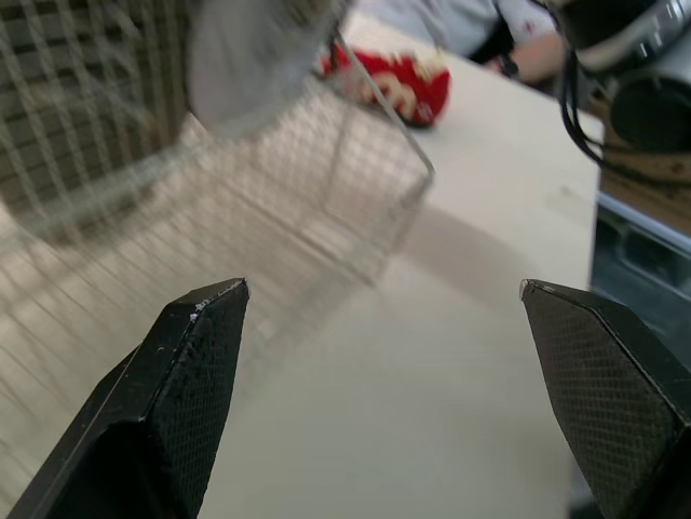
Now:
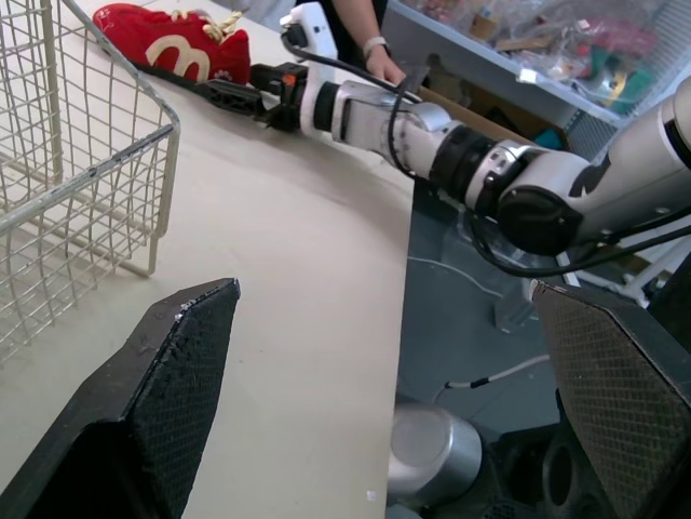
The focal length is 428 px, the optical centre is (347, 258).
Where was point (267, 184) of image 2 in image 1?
[460, 210]
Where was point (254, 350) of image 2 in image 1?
[457, 357]
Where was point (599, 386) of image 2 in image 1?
on the gripper
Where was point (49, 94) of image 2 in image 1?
[334, 145]
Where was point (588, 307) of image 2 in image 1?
on the gripper
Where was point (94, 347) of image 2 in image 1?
[341, 335]
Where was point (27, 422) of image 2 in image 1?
[305, 383]
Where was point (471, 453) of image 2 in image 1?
hidden
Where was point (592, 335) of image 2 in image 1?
on the gripper
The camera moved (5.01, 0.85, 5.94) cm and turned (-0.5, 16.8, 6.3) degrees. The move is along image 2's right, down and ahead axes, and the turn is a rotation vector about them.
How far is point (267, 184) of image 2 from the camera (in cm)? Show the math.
In image 1: (460, 210)
Lens distortion: small
Without the rotation = (460, 210) rotated by (0.5, -16.8, -6.3) degrees = (326, 203)
Parallax in x = 326 − 267 = 59 px
Pixels from centre = 326 − 347 = -21 px
Depth = (focal length × move right − pixels from centre × move ahead) / parallax = (428 × 5.01 − (-21) × 5.94) / 59 = (2144.28 − (-124.74)) / 59 = 2269.02 / 59 = 38.5 cm
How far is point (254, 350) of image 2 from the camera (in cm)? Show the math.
In image 1: (457, 357)
Lens distortion: small
Without the rotation = (457, 357) rotated by (0.5, -16.8, -6.3) degrees = (339, 344)
Parallax in x = 339 − 254 = 85 px
Pixels from centre = 339 − 347 = -8 px
Depth = (focal length × move right − pixels from centre × move ahead) / parallax = (428 × 5.01 − (-8) × 5.94) / 85 = (2144.28 − (-47.52)) / 85 = 2191.8 / 85 = 25.8 cm
